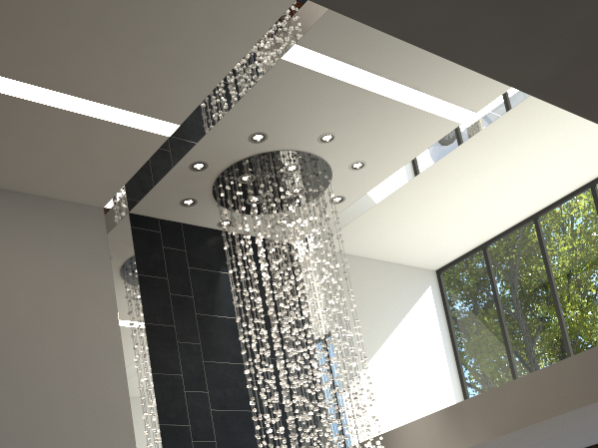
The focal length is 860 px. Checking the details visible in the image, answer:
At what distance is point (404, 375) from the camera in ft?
37.1

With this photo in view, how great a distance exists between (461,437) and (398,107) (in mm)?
3380

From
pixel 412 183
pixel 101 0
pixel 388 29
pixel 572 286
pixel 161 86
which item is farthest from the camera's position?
pixel 572 286

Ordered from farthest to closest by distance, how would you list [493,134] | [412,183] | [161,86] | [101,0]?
[412,183] > [493,134] > [161,86] > [101,0]

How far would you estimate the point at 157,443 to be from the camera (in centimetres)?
853

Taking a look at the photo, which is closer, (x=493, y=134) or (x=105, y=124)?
(x=105, y=124)

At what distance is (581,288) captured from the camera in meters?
10.8

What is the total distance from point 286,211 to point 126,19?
8.52 ft

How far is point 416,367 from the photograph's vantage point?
1152 cm

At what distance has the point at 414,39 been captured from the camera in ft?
8.62

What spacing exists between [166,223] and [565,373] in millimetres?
4657

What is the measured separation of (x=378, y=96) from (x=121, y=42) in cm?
249

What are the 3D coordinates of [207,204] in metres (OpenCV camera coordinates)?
(-1.01, -0.19, 9.84)

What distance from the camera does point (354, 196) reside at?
1026 centimetres

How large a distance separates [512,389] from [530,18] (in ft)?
21.1

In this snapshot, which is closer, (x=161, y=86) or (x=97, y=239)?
(x=161, y=86)

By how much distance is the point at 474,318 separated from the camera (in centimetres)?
1201

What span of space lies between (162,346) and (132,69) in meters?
2.90

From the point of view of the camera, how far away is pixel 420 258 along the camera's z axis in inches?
482

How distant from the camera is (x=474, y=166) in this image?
10126mm

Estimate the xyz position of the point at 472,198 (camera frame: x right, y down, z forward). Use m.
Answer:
(2.11, -0.29, 10.83)

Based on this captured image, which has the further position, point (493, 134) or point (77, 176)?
point (493, 134)

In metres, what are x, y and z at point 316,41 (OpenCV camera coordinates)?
(0.15, -1.46, 7.76)
